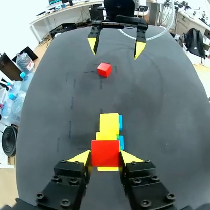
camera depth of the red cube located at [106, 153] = 4.5 inches
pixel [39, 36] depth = 77.4 inches
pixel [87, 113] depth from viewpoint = 10.8 inches
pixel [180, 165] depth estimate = 7.3 inches
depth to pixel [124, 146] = 9.0 inches
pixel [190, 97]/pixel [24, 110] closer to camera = Pixel [190, 97]
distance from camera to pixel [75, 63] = 14.3 inches
